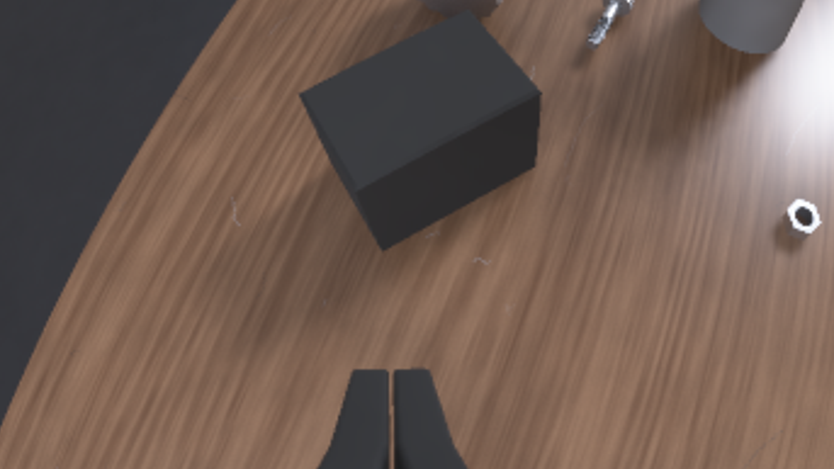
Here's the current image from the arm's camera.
Operator: sideways move needed to align with the nut (mm)? Format: JSON Use signs: + is right.
Robot: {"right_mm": 162}
Operator: How far are the pincers' tips from the block (mm)? Format: JSON
Robot: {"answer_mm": 102}
Operator: The bolt at (x=616, y=8): nearer than 140 mm to the end effector's fingertips? Format: JSON
Robot: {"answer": false}
Operator: With depth held fixed, what translation aligns the gripper with point (x=579, y=450) (mm)? Format: JSON Positive means right and up.
Robot: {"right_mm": 62, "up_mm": -54}
Operator: lateral offset of point (x=288, y=307) from the gripper fingers (mm)? Format: JSON Count right as positive.
Robot: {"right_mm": -38}
